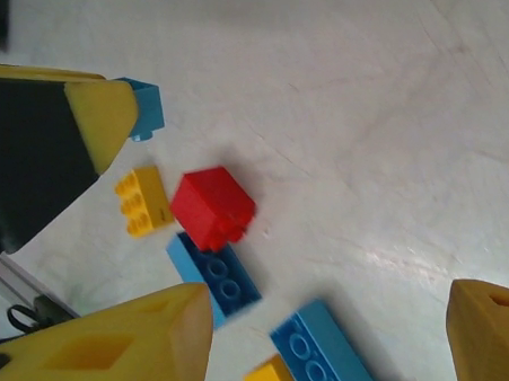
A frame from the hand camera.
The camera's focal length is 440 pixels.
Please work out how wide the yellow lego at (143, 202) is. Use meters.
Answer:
Roughly 0.035 m.
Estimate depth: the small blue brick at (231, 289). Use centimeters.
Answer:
Its depth is about 28.3 cm.
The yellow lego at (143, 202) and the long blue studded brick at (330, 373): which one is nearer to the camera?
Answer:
The long blue studded brick sits closer.
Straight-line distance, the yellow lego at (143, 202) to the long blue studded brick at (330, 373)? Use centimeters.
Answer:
It comes to 18.2 cm.
